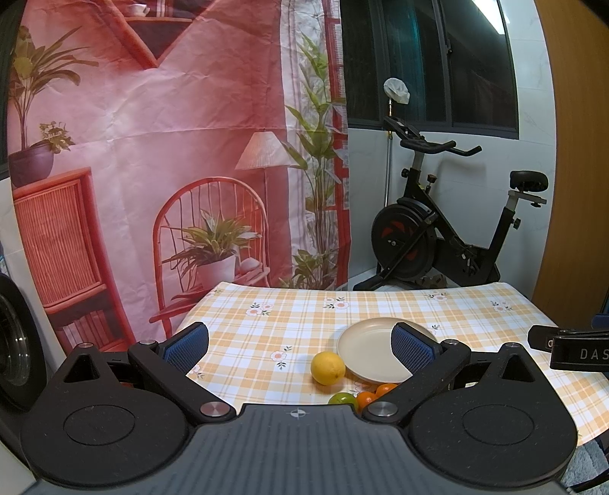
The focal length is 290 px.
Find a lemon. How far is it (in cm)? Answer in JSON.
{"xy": [328, 370], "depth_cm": 42.3}
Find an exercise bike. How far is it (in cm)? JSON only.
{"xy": [407, 245], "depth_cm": 157.4}
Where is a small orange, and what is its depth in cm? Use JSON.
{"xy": [364, 397], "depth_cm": 37.7}
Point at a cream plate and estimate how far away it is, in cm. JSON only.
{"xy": [364, 346], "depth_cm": 52.8}
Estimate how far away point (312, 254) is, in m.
1.178
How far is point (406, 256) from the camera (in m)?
1.618
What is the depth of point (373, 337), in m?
0.548
